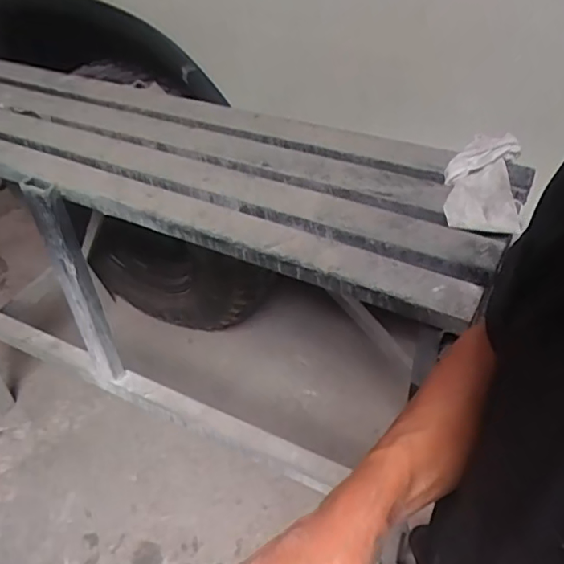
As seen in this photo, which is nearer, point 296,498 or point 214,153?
point 214,153

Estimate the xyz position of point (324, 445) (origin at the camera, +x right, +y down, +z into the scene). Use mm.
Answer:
(112, 434, 1436)

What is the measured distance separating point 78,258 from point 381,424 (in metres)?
0.939

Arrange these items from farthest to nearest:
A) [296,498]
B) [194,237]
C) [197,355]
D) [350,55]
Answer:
[197,355]
[296,498]
[350,55]
[194,237]

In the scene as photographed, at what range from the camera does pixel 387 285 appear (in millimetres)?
560

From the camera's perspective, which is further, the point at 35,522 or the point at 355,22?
the point at 35,522

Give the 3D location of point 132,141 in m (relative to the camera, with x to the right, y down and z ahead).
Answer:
(-0.226, -0.212, 0.819)

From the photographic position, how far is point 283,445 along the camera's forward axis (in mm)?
861

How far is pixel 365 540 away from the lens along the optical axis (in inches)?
12.66

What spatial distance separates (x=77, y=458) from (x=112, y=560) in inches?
12.14

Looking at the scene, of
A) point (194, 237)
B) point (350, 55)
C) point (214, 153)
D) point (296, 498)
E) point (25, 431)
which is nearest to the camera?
point (194, 237)

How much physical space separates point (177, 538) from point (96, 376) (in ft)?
1.783

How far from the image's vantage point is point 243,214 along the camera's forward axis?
670 millimetres

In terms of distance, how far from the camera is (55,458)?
1.483 m

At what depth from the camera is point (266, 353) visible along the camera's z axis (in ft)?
5.357

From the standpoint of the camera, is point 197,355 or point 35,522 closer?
point 35,522

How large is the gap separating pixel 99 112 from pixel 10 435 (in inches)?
41.54

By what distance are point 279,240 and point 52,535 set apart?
1.120 meters

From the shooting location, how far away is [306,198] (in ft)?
2.219

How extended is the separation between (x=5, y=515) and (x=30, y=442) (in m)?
0.201

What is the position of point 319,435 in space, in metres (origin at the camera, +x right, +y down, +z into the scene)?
(0.101, 0.414, 1.458)

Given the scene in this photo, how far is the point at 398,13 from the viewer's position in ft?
2.749

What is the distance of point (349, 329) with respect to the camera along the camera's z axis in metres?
1.579
